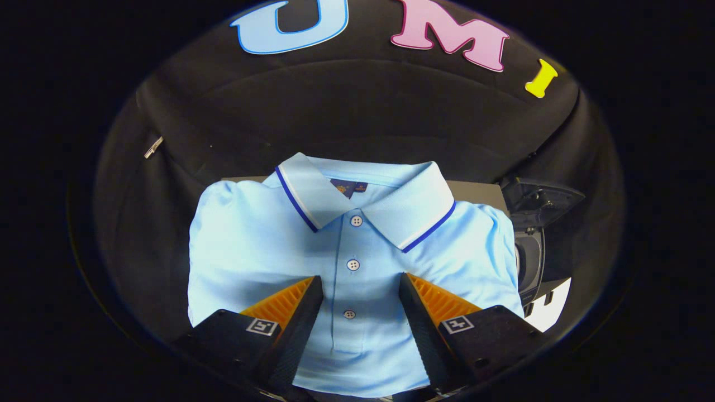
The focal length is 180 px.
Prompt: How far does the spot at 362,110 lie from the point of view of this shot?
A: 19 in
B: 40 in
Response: A

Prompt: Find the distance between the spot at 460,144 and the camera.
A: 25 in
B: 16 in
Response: A

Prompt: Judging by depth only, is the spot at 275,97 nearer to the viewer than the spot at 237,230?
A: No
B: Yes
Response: A

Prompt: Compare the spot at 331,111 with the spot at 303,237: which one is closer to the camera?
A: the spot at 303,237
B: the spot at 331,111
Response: A

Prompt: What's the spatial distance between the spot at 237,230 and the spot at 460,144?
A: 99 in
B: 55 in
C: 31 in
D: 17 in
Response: C

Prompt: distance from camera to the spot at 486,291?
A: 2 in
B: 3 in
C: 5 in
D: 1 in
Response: C

